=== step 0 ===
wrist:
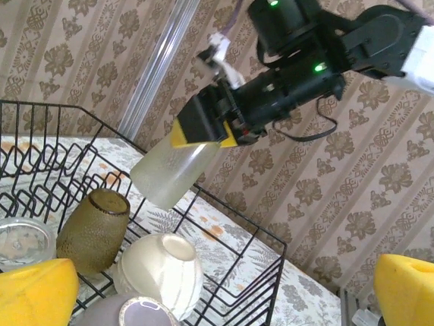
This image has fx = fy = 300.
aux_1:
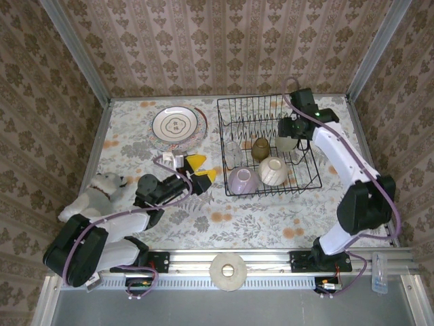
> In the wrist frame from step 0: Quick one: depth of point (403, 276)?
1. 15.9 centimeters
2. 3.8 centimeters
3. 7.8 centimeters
3.
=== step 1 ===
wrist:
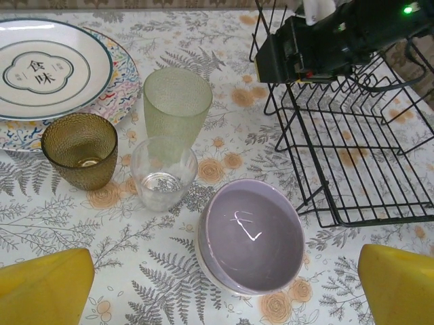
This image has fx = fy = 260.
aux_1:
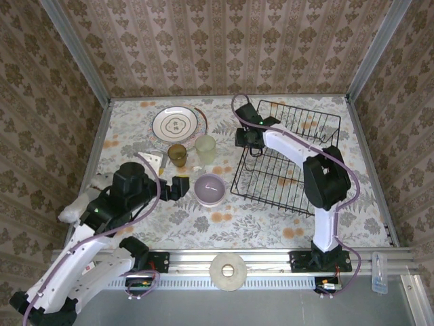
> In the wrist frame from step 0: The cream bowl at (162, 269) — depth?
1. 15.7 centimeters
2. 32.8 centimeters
2.
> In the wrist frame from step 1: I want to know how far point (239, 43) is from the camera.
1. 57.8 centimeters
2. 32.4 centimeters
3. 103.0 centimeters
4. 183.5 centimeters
1.
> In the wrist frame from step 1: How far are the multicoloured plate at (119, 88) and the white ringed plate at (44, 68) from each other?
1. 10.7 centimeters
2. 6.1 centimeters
1.
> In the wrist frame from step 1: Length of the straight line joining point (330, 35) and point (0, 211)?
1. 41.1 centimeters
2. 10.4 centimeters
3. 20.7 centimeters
1.
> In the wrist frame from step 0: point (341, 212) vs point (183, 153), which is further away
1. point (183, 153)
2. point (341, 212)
2.
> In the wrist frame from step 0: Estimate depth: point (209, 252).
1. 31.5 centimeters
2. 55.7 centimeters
2.
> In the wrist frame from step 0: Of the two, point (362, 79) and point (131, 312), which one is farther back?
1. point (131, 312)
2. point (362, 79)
2.
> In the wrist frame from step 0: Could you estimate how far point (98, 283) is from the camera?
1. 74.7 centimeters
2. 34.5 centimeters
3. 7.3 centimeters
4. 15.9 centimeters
2.
